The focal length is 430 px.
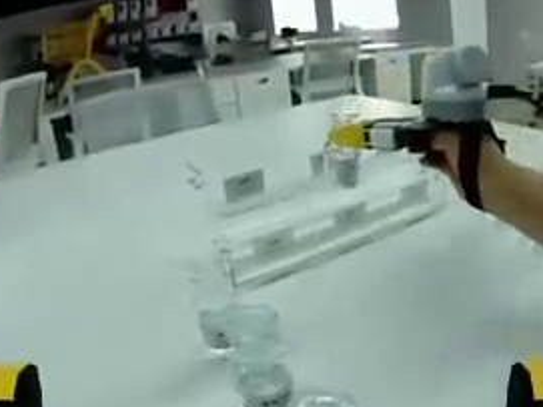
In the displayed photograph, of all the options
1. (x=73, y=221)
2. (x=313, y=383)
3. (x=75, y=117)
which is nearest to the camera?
(x=313, y=383)

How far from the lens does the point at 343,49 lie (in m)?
2.91

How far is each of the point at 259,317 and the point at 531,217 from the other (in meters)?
0.28

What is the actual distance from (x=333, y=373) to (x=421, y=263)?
0.20 meters

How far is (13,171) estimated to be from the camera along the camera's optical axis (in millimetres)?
1396

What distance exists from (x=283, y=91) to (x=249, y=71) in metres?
0.27

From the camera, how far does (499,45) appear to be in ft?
15.27

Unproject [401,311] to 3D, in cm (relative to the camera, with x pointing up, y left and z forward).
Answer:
(-10.9, -12.9, 40.2)

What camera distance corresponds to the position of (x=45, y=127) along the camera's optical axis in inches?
84.56

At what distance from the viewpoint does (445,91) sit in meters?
0.38

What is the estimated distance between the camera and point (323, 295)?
1.470 feet

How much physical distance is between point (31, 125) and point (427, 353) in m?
1.70

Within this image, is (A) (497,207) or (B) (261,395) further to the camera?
(A) (497,207)

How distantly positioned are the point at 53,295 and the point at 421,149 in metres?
0.47

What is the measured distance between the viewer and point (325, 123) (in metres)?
1.18

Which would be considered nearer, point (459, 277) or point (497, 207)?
point (497, 207)

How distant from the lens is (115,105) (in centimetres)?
121.5

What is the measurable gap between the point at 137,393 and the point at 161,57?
565.1 centimetres

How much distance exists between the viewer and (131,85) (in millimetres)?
2287

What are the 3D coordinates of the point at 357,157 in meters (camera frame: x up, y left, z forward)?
(0.055, -0.104, 0.504)

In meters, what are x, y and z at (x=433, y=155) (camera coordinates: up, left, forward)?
(0.049, -0.172, 0.427)

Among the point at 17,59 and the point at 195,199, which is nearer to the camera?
the point at 195,199

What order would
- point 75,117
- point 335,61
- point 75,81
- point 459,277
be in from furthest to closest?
1. point 335,61
2. point 75,81
3. point 75,117
4. point 459,277
